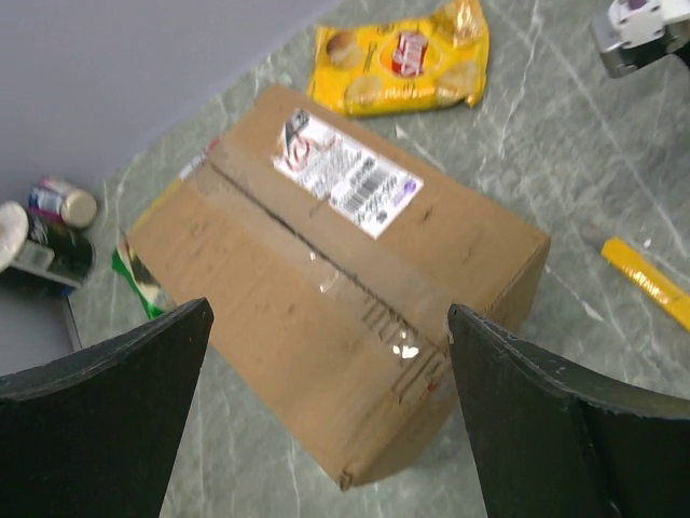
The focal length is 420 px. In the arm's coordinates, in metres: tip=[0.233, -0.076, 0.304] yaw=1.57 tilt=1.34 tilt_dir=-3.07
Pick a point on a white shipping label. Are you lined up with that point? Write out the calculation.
White shipping label: pixel (368, 188)
Going straight down, the gripper lands at: (386, 368)
Error right in the picture ≈ -0.008 m
Error up in the picture ≈ 0.122 m
Picture right, in the arm's axes = (cos(yaw), sin(yaw)) = (cos(1.57), sin(1.57)) = (0.001, 1.000)
Picture up, in the arm's axes = (-sin(yaw), cos(yaw)) = (-1.000, 0.001)
Move = error right * picture right + error up * picture up = -0.008 * (0.001, 1.000) + 0.122 * (-1.000, 0.001) = (-0.122, -0.008) m
New position = tip + move = (0.233, -0.076) + (-0.122, -0.008) = (0.111, -0.084) m
Length of the move = sqrt((-0.122)^2 + (-0.008)^2) = 0.122 m
Lined up (within 0.02 m)? 0.122 >= 0.02, so no
